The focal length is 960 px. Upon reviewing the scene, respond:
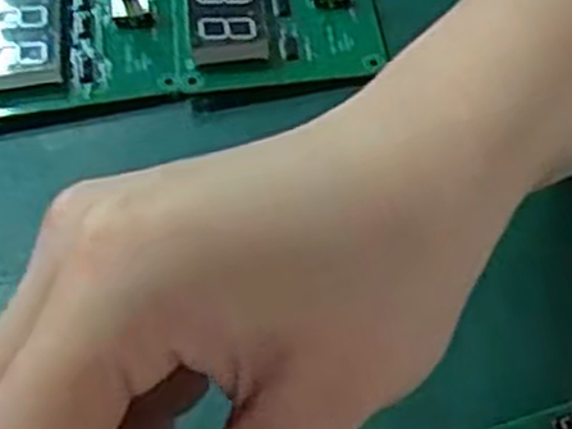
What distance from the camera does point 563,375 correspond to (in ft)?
1.051

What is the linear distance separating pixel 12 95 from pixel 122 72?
0.039 m

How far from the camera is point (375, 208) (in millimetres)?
180

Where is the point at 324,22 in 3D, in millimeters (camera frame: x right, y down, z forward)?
(15, -74, 369)

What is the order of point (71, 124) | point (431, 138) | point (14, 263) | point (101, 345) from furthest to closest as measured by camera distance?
point (71, 124) > point (14, 263) > point (431, 138) > point (101, 345)

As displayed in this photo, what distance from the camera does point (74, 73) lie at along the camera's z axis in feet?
1.180

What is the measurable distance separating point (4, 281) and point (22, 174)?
44 millimetres

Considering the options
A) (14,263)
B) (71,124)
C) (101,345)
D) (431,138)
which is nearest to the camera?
(101,345)

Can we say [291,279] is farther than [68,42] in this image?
No

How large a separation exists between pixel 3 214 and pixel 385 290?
0.633 ft

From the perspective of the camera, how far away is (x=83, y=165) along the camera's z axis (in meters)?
0.346

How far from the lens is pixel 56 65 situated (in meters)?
0.356

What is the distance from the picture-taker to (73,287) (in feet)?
0.540

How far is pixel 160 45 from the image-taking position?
0.369m

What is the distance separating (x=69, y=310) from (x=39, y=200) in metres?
0.182

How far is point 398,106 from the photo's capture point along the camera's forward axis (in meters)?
0.207

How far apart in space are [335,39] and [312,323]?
0.681 ft

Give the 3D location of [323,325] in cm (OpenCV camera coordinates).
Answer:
(0.7, 2.0, 17.4)

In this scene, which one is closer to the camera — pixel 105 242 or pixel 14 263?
pixel 105 242

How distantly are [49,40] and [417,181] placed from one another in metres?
0.215

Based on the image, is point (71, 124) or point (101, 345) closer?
point (101, 345)

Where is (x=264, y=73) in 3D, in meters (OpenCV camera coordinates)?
(-0.008, -0.051, 0.351)

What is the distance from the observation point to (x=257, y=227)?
0.170 metres
